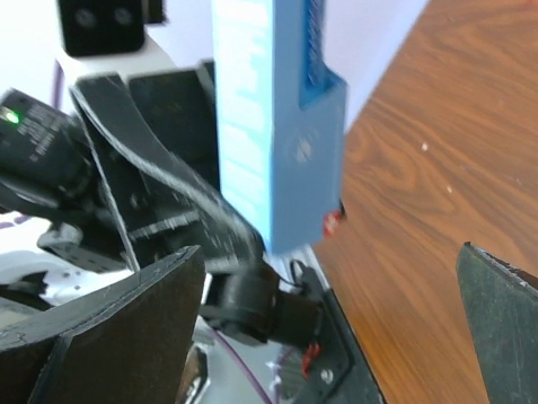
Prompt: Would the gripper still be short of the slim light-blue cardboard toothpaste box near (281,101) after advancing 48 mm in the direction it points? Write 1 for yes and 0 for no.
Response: 0

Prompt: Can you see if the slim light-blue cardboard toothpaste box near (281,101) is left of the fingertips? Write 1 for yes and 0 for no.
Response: 1

